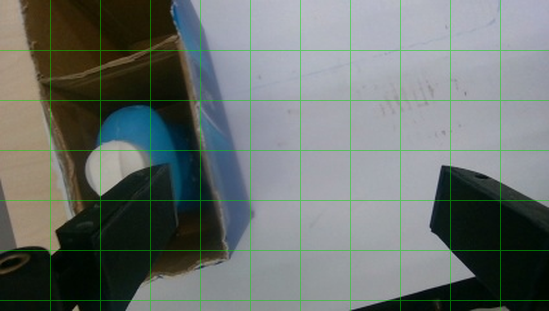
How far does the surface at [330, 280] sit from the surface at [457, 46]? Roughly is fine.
~0.34 metres.
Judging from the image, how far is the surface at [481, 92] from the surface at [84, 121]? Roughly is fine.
~0.44 metres.
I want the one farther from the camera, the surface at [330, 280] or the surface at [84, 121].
The surface at [330, 280].
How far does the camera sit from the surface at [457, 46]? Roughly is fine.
~0.36 metres.
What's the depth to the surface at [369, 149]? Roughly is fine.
~0.35 metres.
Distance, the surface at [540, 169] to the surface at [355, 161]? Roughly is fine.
~0.24 metres.
